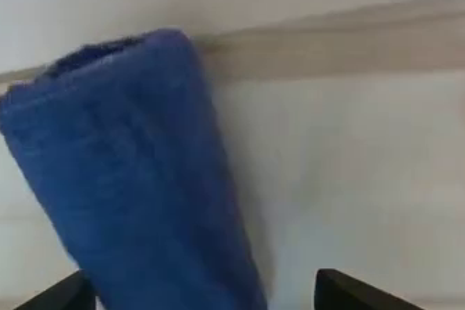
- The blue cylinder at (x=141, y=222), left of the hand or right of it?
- left
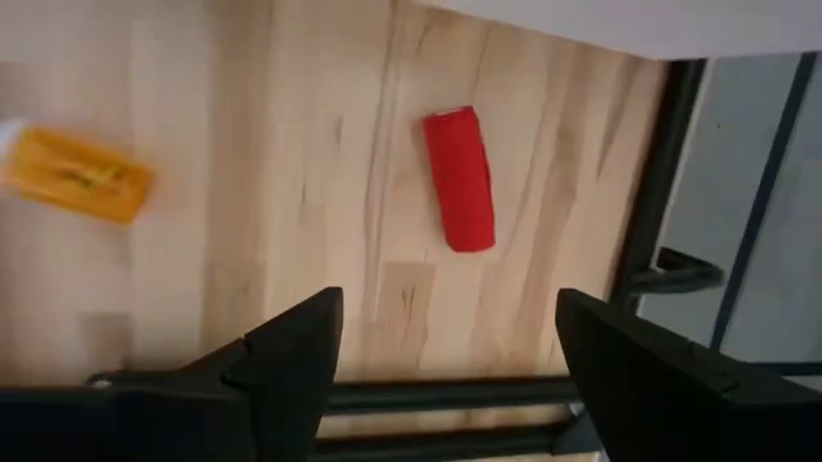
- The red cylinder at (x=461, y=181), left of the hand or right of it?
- right
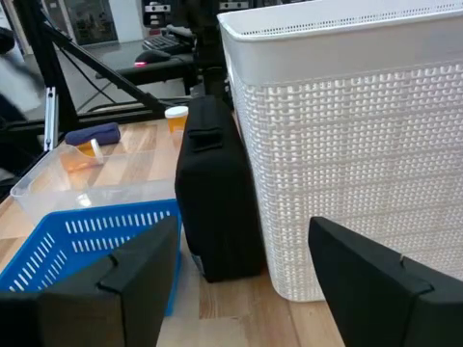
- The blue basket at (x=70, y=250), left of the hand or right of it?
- left
